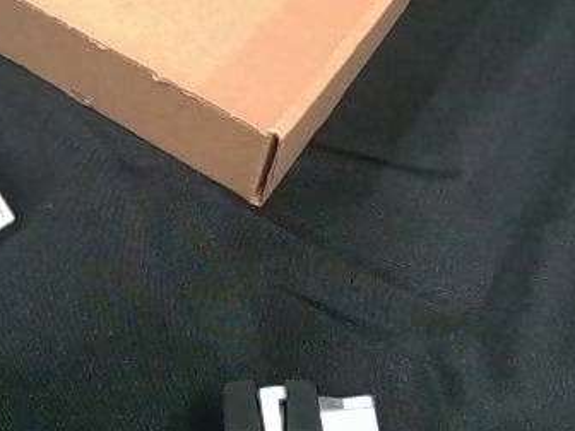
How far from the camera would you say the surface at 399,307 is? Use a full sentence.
The camera's distance to the surface at 399,307 comes out to 238 mm.
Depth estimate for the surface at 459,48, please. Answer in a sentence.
Measured from the camera, the surface at 459,48 is 313 mm away.
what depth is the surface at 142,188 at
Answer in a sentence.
The photo places the surface at 142,188 at a depth of 239 mm.
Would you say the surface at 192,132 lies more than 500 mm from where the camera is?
No.
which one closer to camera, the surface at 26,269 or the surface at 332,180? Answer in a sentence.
The surface at 26,269 and the surface at 332,180 differ in depth, and the closer of them is the surface at 26,269.
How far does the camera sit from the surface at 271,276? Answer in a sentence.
Measured from the camera, the surface at 271,276 is 233 mm away.
